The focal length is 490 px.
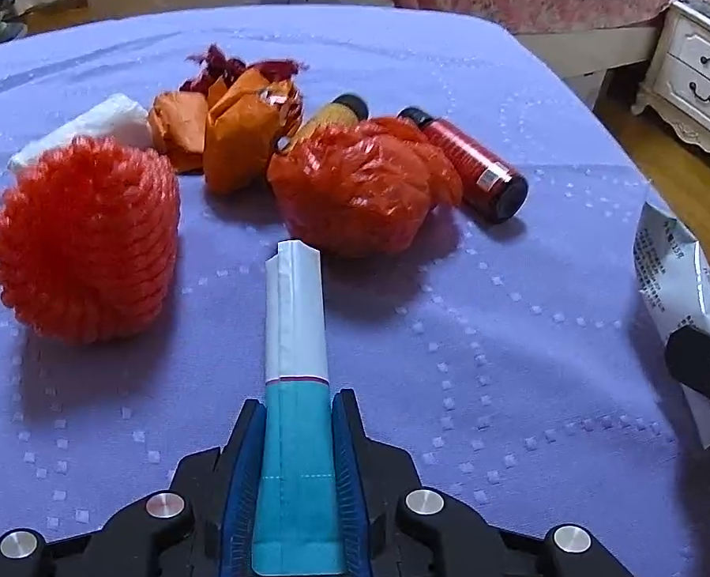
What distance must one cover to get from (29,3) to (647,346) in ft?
10.029

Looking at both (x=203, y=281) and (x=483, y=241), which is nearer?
(x=203, y=281)

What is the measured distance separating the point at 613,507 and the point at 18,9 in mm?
3078

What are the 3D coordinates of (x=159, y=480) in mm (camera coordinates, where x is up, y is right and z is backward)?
(-53, -53, -118)

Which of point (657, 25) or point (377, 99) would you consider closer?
point (377, 99)

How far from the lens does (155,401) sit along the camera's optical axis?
0.133m

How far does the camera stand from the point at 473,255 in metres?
0.187

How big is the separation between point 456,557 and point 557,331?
11.9 cm

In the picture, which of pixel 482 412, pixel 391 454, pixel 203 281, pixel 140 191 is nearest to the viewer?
pixel 391 454

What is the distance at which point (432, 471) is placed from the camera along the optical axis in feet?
0.423

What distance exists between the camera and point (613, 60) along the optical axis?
138.1 cm

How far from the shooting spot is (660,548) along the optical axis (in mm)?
114

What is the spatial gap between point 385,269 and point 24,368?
0.434ft

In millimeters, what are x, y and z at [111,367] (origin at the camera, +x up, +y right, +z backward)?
(-25, -77, -139)

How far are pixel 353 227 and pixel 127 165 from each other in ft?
0.234

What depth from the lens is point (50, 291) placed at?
0.120m

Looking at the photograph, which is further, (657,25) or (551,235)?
(657,25)

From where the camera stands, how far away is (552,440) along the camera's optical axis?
13.7 cm

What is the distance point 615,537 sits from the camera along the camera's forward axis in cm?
11.7

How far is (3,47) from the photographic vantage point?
0.320 metres

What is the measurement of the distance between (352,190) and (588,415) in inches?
4.18

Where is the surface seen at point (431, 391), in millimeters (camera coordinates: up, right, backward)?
(-31, 24, -146)

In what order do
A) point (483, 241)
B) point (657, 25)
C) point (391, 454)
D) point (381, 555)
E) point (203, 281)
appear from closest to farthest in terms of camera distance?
point (381, 555), point (391, 454), point (203, 281), point (483, 241), point (657, 25)
